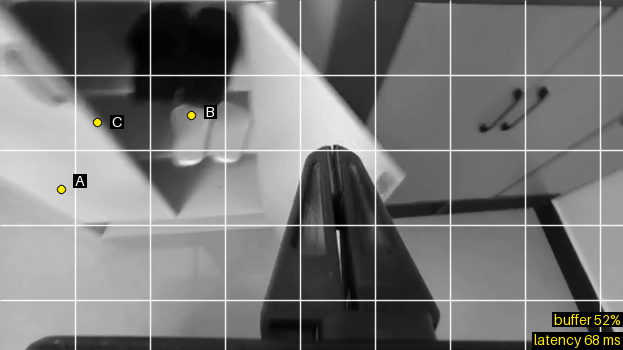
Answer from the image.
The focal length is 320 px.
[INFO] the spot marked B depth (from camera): 75 cm.
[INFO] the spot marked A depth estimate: 70 cm.
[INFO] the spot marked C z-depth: 53 cm.
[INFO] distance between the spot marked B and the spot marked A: 33 cm.
